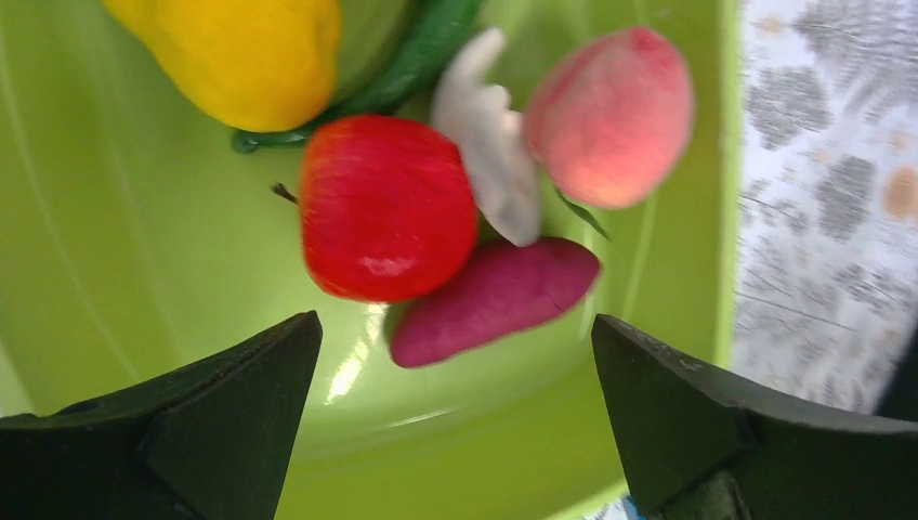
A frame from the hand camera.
To close the gap between the red fruit seen at (x=387, y=205) and the pink peach by moving only the pink peach, which way should the arm slide it in the image, right or left?
a) right b) left
Answer: b) left
To centre the pink peach in a zoomed-in view, which direction should the view window pan, right or left?
a) left b) right
Answer: b) right
Scanning the photo bottom row first and moving up, which gets encountered earlier, the red fruit seen at (x=387, y=205) or the pink peach?
a) the red fruit b) the pink peach
Answer: a) the red fruit
